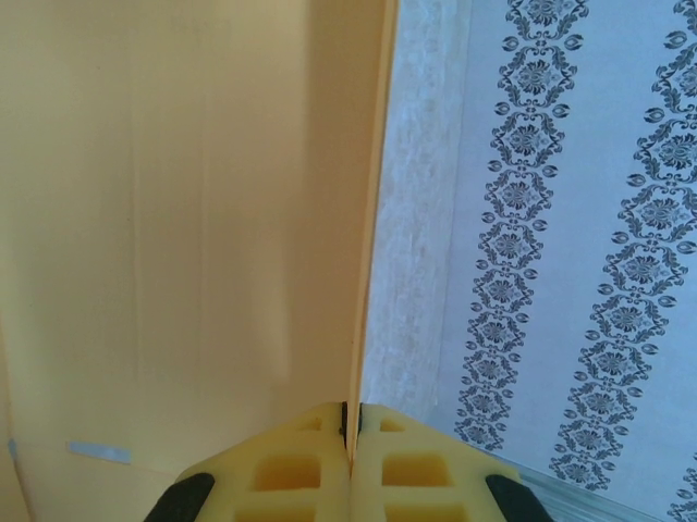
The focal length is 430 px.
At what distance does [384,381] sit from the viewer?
0.418 m

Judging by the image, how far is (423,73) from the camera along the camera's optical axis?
346 millimetres

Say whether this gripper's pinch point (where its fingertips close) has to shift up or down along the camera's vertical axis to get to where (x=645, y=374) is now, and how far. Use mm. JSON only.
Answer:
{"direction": "down", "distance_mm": 85}

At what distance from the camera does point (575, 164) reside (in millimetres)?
424

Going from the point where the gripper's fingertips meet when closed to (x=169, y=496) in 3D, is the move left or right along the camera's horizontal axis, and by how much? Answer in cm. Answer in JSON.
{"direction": "left", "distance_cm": 2.5}

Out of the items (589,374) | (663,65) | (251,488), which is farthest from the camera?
(589,374)

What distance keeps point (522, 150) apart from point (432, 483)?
1.430 ft

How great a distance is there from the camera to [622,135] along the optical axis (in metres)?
0.395

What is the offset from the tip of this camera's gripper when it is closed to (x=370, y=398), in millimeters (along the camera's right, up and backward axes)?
(20, -87, -301)

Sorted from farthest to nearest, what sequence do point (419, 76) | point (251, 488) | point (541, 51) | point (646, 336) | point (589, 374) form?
point (589, 374) → point (646, 336) → point (541, 51) → point (419, 76) → point (251, 488)

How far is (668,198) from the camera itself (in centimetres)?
39.6

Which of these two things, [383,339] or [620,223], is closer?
[383,339]

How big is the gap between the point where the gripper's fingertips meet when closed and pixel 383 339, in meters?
0.302

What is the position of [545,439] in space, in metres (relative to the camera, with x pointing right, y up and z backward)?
(0.261, -0.232, -0.565)

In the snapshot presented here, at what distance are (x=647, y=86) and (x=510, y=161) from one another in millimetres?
130

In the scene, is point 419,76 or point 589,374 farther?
point 589,374

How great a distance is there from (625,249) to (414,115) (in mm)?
264

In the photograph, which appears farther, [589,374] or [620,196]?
[589,374]

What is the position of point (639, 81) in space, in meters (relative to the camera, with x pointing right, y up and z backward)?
(0.257, 0.163, -0.373)

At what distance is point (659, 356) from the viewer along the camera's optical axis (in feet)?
1.485

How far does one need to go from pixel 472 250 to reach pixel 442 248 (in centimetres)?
4.2

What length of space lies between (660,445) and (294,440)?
1.912 ft

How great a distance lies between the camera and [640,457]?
1.661 ft

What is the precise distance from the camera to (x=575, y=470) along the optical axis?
22.00 inches

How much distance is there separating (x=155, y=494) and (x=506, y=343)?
45.6 centimetres

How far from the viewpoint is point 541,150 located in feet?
1.423

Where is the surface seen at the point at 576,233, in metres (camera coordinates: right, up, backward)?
(0.240, 0.034, -0.448)
